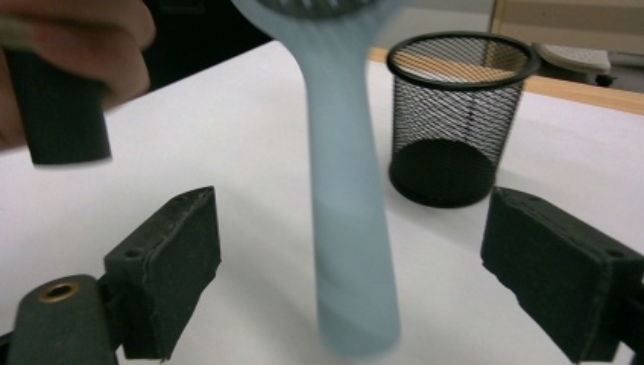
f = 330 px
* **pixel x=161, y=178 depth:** 30.8 centimetres
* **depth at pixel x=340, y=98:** 11.6 centimetres
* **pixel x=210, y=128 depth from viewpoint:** 37.3 centimetres
